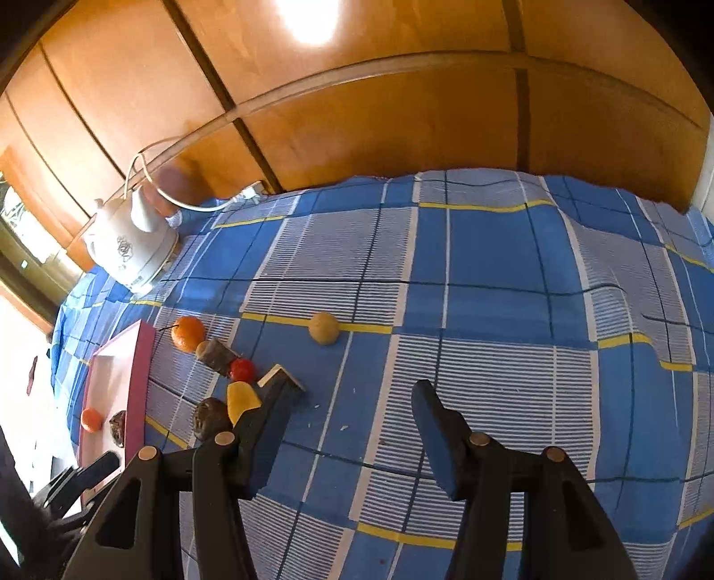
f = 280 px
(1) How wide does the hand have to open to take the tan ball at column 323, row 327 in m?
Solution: The physical width of the tan ball at column 323, row 327 comes out to 0.026m.
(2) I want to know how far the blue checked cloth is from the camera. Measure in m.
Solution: By my estimate, the blue checked cloth is 0.186m from the camera.
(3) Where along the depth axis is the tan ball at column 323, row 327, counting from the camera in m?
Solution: In camera coordinates, the tan ball at column 323, row 327 has a depth of 0.229m.
